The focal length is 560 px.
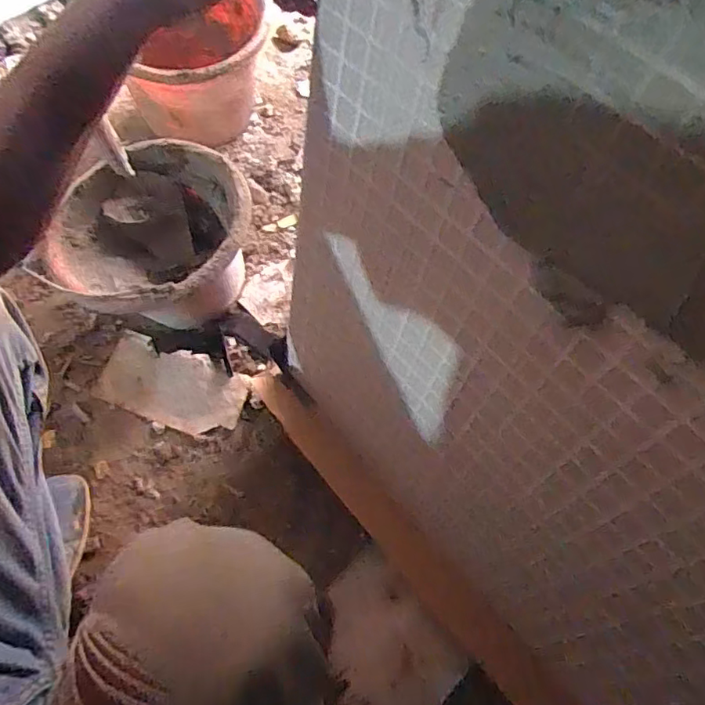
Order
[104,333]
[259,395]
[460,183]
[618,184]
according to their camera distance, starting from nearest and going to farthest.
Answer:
1. [618,184]
2. [460,183]
3. [259,395]
4. [104,333]

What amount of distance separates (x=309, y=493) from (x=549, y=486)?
1.126 ft

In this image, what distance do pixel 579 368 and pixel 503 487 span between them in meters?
0.168

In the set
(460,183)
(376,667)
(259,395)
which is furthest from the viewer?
(259,395)

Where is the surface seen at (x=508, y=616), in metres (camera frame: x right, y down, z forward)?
(0.162, 0.274, 0.580)

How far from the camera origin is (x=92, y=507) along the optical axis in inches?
29.12

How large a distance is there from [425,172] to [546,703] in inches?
20.14

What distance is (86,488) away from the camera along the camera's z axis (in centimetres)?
73.9

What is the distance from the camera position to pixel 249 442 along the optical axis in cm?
74.0

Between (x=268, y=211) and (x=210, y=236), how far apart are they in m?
0.115

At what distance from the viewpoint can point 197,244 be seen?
0.805 m

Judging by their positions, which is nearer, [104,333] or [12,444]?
[12,444]

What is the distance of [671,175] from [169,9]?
31.5cm

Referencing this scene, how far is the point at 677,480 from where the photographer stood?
0.339 metres

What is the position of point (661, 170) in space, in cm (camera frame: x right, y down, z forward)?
(14.2, -8.4, 25.7)

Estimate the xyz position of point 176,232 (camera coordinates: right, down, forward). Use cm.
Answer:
(-24.9, -17.1, 79.2)

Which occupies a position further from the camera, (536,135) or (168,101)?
(168,101)

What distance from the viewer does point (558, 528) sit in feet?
1.505

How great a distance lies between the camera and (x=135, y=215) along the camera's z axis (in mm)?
774

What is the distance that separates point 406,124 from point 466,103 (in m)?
0.052

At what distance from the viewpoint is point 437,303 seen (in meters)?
0.433

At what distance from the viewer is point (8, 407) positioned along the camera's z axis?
1.564 ft

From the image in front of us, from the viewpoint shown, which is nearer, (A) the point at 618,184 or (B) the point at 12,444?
(A) the point at 618,184
